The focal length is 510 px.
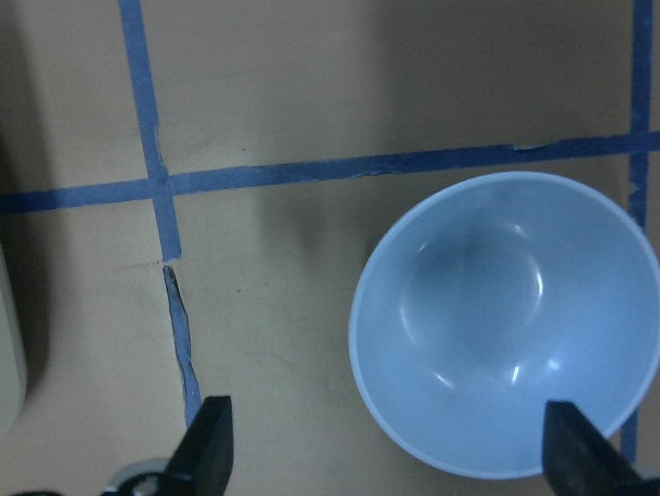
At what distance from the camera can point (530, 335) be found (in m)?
0.26

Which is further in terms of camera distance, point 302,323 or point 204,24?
point 302,323

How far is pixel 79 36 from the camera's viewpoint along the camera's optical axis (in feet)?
0.78

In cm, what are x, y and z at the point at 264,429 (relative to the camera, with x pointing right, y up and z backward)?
(-3.6, -10.0, -28.3)

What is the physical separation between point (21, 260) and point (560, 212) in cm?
26.2

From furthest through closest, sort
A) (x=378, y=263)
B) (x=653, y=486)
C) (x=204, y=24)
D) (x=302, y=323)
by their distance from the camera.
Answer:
1. (x=302, y=323)
2. (x=204, y=24)
3. (x=378, y=263)
4. (x=653, y=486)

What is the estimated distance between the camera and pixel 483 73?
0.24 metres

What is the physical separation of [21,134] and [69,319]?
0.313 feet

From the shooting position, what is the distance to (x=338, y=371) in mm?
276

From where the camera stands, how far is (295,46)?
9.38 inches

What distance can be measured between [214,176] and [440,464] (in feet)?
0.56

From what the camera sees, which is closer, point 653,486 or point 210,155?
point 653,486

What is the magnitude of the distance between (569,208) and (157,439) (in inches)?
9.54

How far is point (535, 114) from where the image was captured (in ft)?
0.81

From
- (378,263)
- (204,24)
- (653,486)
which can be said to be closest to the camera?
(653,486)

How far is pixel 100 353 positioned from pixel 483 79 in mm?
240

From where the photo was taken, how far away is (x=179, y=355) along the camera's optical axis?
0.27 meters

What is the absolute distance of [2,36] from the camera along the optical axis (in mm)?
235

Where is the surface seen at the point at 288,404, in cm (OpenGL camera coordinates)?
(-2.3, -8.5, -27.9)

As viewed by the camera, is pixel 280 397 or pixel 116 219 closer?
pixel 116 219

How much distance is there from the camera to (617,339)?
0.24m

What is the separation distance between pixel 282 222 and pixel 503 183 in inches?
4.20

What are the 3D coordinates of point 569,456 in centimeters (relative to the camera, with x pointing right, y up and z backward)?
(6.0, -5.3, -12.8)
